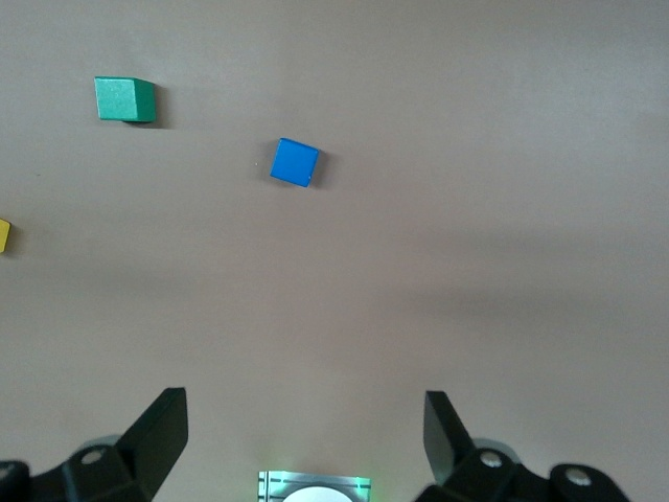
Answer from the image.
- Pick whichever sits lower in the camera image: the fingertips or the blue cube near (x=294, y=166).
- The fingertips.
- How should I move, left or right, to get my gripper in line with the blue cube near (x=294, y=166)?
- Left.
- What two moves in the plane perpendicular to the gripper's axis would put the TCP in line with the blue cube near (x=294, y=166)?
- Left by 1.6 inches, up by 5.0 inches.
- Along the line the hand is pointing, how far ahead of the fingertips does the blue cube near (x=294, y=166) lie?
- 14.3 inches.
